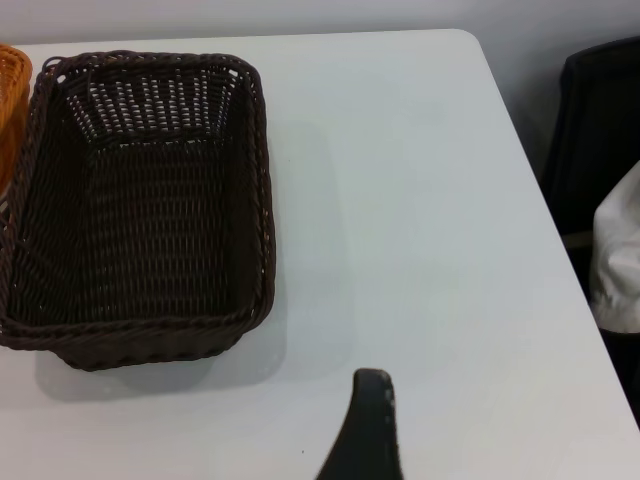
Of the two, point (423, 113) and point (333, 426), the one nearest the camera is point (333, 426).
The scene depth at point (300, 375) is 19.2 inches.
The camera's distance to point (401, 249) comes out to 22.0 inches.
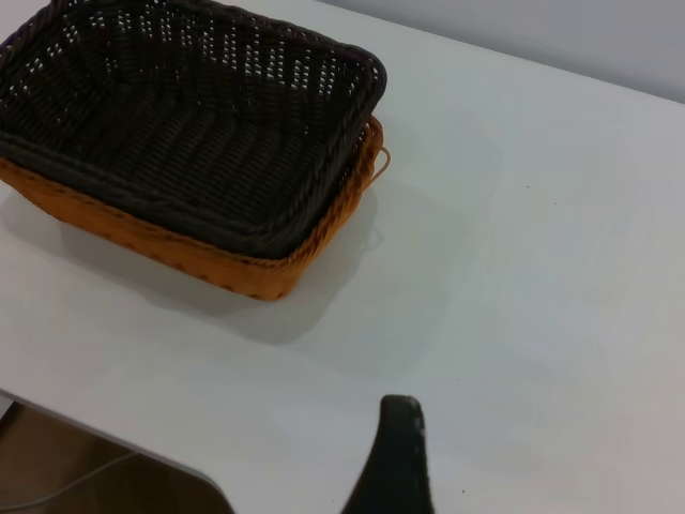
Of the two, point (314, 255) and point (161, 284), the one nearest the camera is point (314, 255).
The scene depth at point (87, 369) is 19.7 inches.
The camera's distance to point (69, 130) comes out to 23.5 inches.
